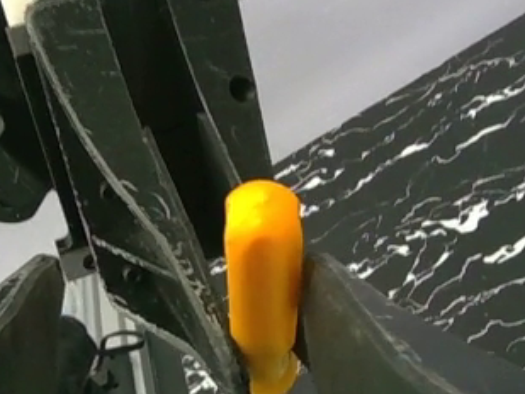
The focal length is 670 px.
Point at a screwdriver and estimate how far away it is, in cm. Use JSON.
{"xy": [262, 231], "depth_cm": 12.8}
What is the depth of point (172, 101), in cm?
21.6
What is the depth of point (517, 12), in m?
0.771
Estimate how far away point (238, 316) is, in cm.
15.2
